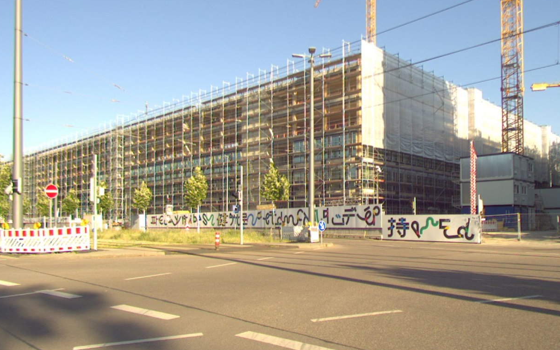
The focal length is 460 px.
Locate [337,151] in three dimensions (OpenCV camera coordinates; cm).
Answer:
(717, -289, 5738)

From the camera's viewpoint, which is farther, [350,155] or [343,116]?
[343,116]

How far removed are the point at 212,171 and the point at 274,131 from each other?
1368 cm

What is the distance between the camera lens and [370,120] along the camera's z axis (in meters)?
53.0

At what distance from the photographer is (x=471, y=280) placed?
32.0 ft

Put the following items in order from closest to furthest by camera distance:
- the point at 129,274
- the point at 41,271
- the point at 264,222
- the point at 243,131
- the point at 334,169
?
the point at 129,274 → the point at 41,271 → the point at 264,222 → the point at 334,169 → the point at 243,131

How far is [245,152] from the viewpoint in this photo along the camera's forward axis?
2742 inches

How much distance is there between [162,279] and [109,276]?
1.54 metres

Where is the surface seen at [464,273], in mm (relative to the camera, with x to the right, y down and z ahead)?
(4587, 2381, 11050)

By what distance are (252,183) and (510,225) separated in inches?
1402

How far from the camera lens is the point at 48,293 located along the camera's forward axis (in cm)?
941

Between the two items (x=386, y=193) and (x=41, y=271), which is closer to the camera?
(x=41, y=271)

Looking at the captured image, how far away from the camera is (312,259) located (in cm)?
1622

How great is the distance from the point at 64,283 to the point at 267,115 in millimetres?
56359

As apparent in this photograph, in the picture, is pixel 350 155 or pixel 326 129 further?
pixel 326 129

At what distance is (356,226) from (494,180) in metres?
19.8

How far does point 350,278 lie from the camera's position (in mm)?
10520

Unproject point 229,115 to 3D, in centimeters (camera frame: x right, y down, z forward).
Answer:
(-841, -979, 7960)

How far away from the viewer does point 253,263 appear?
14.8 meters

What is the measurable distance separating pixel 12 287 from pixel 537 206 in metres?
59.8

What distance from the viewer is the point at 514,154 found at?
49.2 metres

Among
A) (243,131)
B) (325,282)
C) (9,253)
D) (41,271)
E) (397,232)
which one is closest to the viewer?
(325,282)

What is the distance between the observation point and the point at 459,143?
229 ft
